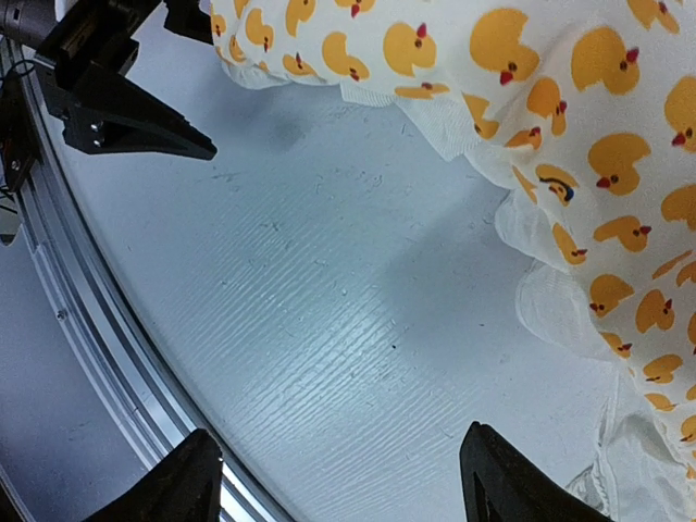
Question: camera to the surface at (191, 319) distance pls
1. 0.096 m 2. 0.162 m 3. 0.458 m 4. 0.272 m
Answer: 4.

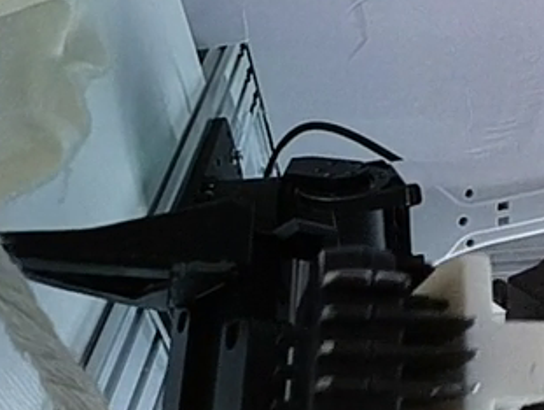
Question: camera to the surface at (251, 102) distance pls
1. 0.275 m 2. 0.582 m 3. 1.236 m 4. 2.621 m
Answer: 2.

